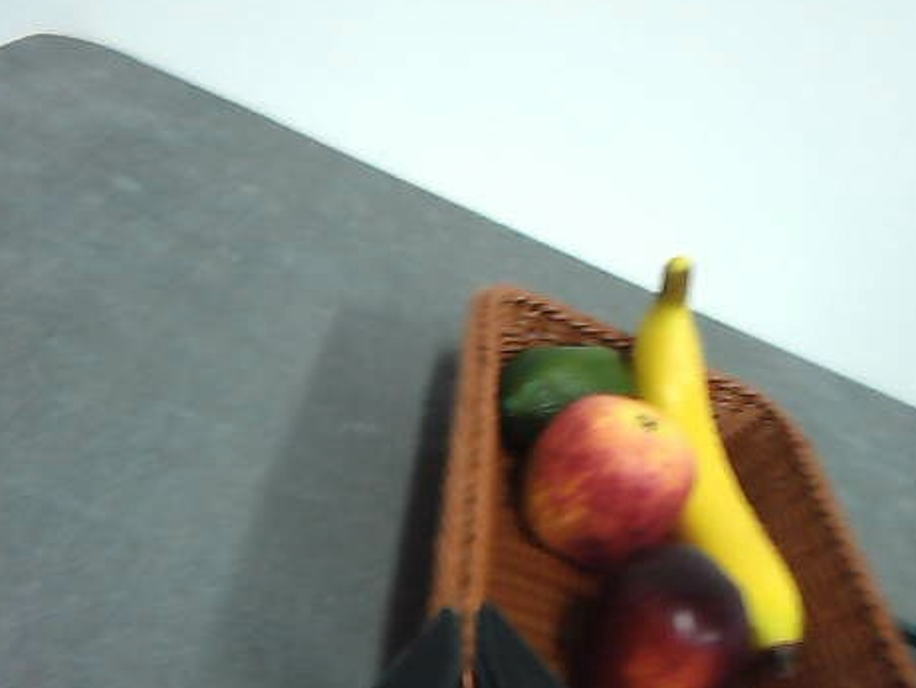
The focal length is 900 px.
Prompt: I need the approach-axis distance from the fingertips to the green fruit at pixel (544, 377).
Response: 0.302 meters or so.

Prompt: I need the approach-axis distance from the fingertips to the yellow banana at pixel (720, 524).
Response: 0.253 meters or so.

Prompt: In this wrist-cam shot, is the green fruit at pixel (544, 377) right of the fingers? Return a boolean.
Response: true

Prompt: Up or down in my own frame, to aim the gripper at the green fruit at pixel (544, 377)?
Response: To aim directly at the green fruit at pixel (544, 377), the end effector must shift, in its own frame, down.

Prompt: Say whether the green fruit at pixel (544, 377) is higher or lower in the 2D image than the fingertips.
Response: In the 2D image, the green fruit at pixel (544, 377) appears higher than the fingertips.

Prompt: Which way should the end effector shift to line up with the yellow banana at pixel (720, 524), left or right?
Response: It's right for the yellow banana at pixel (720, 524).

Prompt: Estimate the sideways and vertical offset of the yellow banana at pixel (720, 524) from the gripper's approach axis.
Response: Move the gripper 0.111 meters right and 0.113 meters down.

